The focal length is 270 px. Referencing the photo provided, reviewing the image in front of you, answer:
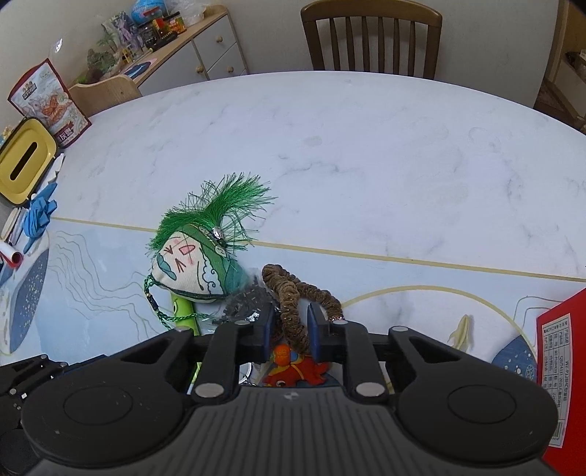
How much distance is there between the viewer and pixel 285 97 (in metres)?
0.339

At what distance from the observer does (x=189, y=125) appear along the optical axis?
0.354 m

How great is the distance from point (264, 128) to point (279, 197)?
4.49 inches

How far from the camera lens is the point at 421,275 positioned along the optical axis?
0.639 ft

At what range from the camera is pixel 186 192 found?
0.285 meters

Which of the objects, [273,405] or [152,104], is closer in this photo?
[273,405]

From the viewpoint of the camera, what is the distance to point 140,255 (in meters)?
0.256

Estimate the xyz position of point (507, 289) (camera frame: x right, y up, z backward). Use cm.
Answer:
(17.9, -3.7, -17.1)

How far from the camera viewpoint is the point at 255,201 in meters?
0.258

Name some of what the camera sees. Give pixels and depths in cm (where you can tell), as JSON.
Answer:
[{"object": "brown coiled fabric hair tie", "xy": [293, 311]}, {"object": "crinkly dark plastic packet", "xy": [244, 302], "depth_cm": 18.1}]

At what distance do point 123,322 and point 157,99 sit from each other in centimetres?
43.3

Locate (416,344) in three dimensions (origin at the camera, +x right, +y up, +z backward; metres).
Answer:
(0.042, -0.033, -0.080)

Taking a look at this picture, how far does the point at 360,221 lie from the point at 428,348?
0.530 feet

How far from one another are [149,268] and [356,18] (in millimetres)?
934

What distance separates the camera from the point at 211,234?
0.750ft

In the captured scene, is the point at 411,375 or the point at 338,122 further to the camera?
the point at 338,122

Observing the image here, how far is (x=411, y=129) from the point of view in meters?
0.271

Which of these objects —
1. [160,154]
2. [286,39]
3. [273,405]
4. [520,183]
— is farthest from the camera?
[286,39]
